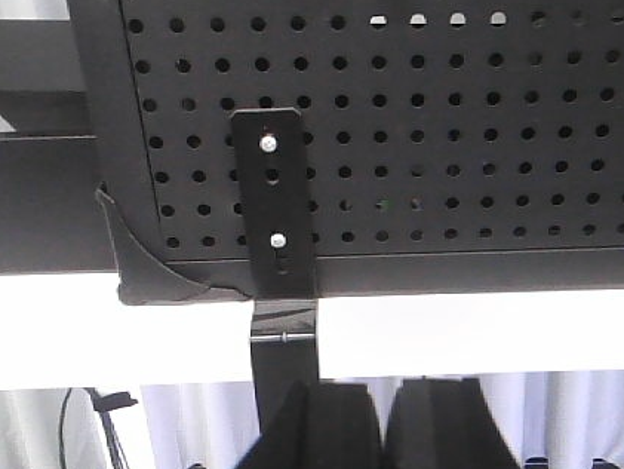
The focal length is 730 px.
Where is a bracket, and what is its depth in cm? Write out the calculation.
Position in the image: (267, 135)
Endpoints: (253, 269), (313, 264)
Size in pixels = sqrt((313 - 253)^2 + (269 - 264)^2) = 60 px
Actual size: about 2.8 cm
Depth = focal length * actual size / size in pixels = 730 * 2.8 / 60 = 34.1 cm
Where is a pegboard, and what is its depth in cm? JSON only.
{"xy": [507, 86], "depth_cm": 31.7}
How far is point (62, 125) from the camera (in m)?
0.370
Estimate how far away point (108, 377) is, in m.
0.347
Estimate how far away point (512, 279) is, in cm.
35.9
